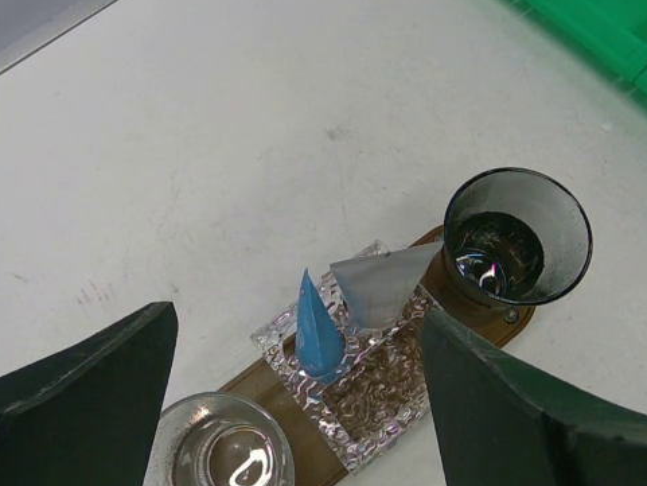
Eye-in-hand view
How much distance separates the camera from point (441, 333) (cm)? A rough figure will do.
~12 cm
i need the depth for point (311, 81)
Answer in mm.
~492 mm
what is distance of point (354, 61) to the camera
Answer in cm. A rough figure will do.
~50 cm
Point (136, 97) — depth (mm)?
~489 mm
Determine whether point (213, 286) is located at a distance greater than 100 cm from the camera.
No
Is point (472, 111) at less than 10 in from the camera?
No
